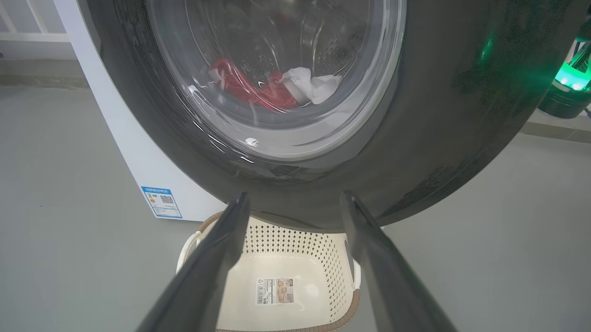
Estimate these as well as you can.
the spot at pixel (x=123, y=220) or the spot at pixel (x=152, y=281) in front: the spot at pixel (x=152, y=281)
depth at the spot at pixel (x=257, y=307): 46.1cm
the spot at pixel (x=539, y=240) depth value: 65.6cm
the basket @ (x=296, y=258) depth estimate: 54.9cm
which farther the spot at pixel (x=60, y=109) vs the spot at pixel (x=57, y=317): the spot at pixel (x=60, y=109)
lens-to-spot at pixel (x=530, y=273) distance: 57.0cm
d(the spot at pixel (x=530, y=273), the basket @ (x=296, y=258)): 62.6cm
